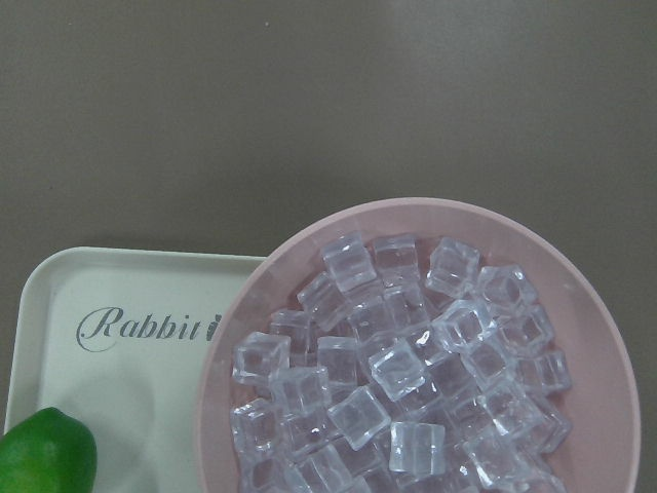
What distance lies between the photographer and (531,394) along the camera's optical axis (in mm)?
251

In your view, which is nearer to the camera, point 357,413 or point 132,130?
point 357,413

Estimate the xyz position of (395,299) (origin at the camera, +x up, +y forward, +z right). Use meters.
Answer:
(-0.027, 0.259, 0.036)

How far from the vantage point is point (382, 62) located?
0.336m

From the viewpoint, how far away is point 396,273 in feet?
0.849

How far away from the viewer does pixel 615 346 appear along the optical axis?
221 mm

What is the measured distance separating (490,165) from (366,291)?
0.473ft

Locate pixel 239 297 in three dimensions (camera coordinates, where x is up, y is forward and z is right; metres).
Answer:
(-0.021, 0.208, -0.039)

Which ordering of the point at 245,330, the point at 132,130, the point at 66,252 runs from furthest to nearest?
the point at 132,130, the point at 66,252, the point at 245,330

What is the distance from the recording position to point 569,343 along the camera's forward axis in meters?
0.247

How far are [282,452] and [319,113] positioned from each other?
0.215 metres

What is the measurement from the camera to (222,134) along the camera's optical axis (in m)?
0.320

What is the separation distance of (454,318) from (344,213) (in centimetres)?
9.0

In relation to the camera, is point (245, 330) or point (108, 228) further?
point (108, 228)

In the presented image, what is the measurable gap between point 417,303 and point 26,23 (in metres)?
0.314

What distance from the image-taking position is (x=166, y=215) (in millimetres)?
310

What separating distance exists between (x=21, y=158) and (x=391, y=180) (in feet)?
0.793

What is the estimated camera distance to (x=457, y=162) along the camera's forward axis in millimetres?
332

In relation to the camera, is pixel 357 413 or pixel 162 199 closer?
pixel 357 413

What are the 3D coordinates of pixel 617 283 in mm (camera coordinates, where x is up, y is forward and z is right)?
(-24, 331, 200)

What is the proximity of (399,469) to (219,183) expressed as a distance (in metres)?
0.203

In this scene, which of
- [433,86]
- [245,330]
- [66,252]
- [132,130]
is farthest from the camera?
[433,86]

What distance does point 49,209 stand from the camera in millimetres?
304
